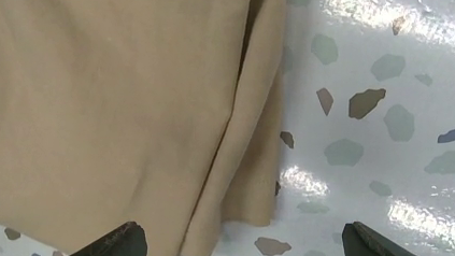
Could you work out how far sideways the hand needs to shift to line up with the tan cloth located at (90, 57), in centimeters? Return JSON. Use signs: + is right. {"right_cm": -7.9}
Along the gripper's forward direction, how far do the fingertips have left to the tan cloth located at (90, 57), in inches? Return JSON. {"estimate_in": 4.2}
